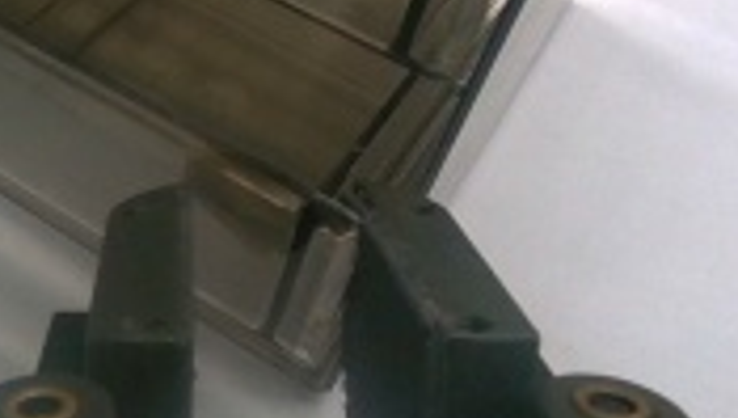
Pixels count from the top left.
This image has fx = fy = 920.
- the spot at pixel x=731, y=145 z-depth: 8.7 in.
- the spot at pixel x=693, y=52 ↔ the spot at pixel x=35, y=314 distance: 6.6 in.
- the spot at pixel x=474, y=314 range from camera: 3.1 in.
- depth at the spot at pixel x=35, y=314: 6.0 in.
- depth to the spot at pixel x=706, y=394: 7.0 in.
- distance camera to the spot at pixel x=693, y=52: 9.3 in.
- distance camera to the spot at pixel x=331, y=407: 6.2 in.
